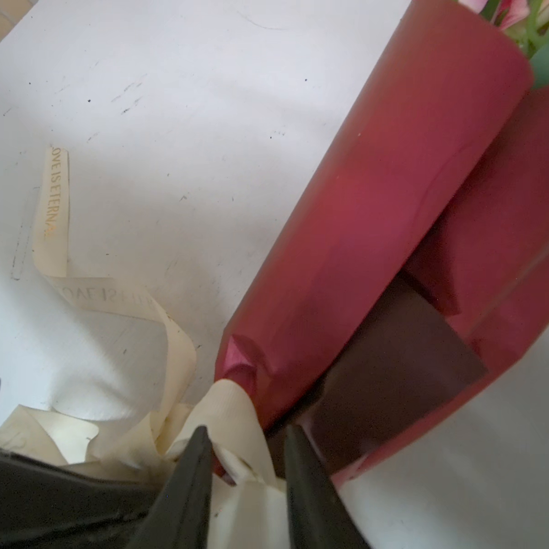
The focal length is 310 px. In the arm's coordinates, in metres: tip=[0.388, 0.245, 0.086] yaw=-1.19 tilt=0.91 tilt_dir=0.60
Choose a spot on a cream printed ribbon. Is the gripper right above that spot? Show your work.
Cream printed ribbon: at (55, 213)
Where the gripper would land: (245, 442)
Gap right in the image: about -0.196 m
Gap up in the image: about 0.159 m
Image right, in the arm's axes = (cos(yaw), sin(yaw)) = (cos(-1.19), sin(-1.19)) = (0.372, -0.928)
Image up, in the arm's axes = (-sin(yaw), cos(yaw)) = (0.928, 0.372)
Move = gap right * image right + gap up * image up = -0.196 * (0.372, -0.928) + 0.159 * (0.928, 0.372) = (0.075, 0.241) m
Target = tip + move = (0.388, 0.245) + (0.075, 0.241) = (0.463, 0.486) m
Distance to move = sqrt(0.075^2 + 0.241^2) = 0.252 m
Lined up (within 0.02 m)? 0.252 >= 0.02, so no
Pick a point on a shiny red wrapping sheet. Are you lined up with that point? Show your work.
Shiny red wrapping sheet: at (391, 213)
Where the gripper would land: (245, 442)
Gap right in the image: about 0.055 m
Gap up in the image: about 0.070 m
Image right, in the arm's axes = (cos(yaw), sin(yaw)) = (cos(-1.19), sin(-1.19)) = (0.372, -0.928)
Image up, in the arm's axes = (-sin(yaw), cos(yaw)) = (0.928, 0.372)
Move = gap right * image right + gap up * image up = 0.055 * (0.372, -0.928) + 0.070 * (0.928, 0.372) = (0.085, -0.025) m
Target = tip + move = (0.388, 0.245) + (0.085, -0.025) = (0.473, 0.220) m
Distance to move = sqrt(0.085^2 + (-0.025)^2) = 0.089 m
Lined up (within 0.02 m)? 0.089 >= 0.02, so no
